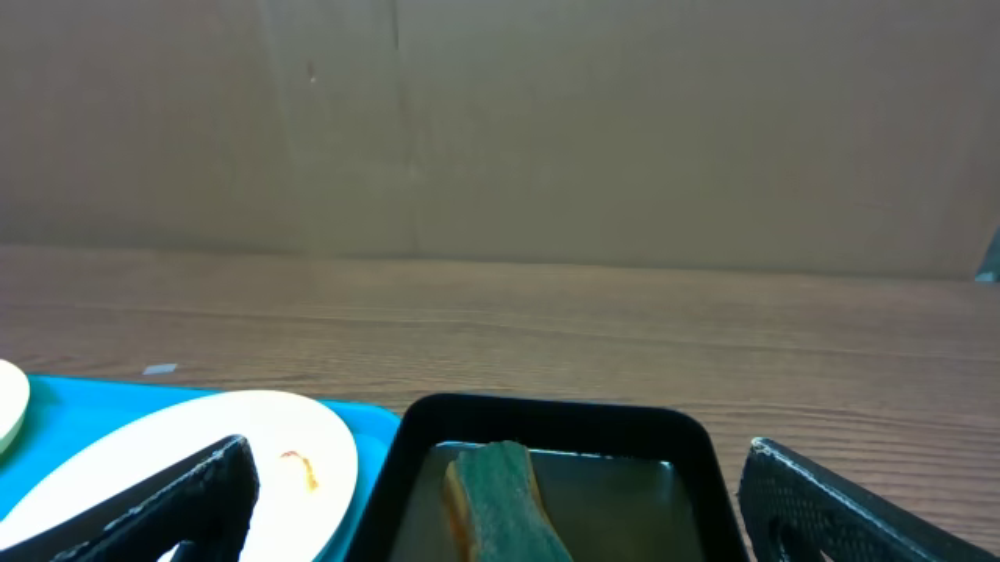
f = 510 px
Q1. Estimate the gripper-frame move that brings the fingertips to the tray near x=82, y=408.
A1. left by 32.1 cm, down by 18.1 cm and forward by 23.7 cm

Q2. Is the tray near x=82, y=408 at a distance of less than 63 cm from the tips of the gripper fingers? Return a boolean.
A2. true

